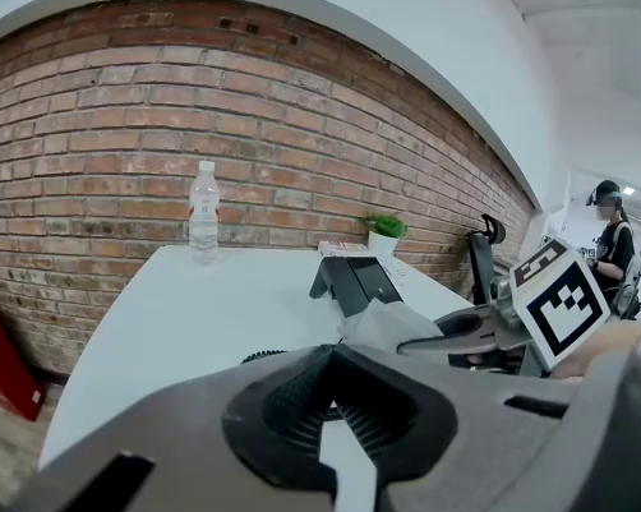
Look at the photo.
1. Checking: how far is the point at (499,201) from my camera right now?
108.0 centimeters
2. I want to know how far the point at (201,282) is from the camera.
35.2 centimeters
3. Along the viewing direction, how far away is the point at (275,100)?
43.1 centimeters
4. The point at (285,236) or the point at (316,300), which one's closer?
the point at (316,300)
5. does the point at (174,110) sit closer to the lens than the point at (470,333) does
no
